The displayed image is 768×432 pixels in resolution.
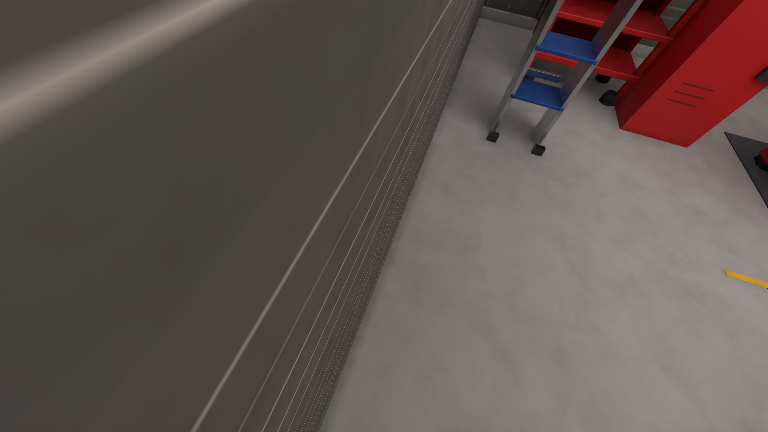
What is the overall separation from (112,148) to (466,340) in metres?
1.37

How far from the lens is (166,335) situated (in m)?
0.12

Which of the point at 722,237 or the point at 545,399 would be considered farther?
the point at 722,237

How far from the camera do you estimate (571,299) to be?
4.601 ft

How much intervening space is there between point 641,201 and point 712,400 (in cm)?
113.1

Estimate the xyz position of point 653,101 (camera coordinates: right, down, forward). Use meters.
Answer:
(1.991, -0.846, 2.063)

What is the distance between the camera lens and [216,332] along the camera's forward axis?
0.15 metres

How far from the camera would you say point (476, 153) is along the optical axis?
1953 mm

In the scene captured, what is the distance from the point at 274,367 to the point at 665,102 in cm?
296.4

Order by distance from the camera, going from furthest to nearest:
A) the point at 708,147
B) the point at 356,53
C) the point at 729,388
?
1. the point at 708,147
2. the point at 729,388
3. the point at 356,53

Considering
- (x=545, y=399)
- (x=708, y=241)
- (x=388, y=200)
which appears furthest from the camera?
(x=708, y=241)

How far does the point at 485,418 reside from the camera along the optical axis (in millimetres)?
1088

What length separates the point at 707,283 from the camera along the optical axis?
1.53 meters

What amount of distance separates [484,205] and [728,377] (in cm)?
130.8

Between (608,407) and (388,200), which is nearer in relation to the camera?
(388,200)

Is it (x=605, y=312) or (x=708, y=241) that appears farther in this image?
(x=708, y=241)

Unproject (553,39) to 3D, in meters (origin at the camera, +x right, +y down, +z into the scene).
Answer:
(1.002, -1.043, 1.650)

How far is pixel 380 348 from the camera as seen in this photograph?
119.3cm

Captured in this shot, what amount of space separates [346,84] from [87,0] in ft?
0.54

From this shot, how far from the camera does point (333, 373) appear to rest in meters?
0.83

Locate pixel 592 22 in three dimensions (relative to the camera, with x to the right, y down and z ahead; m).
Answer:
(1.558, -1.445, 2.086)

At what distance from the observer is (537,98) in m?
1.83

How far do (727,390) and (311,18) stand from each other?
82.01 inches
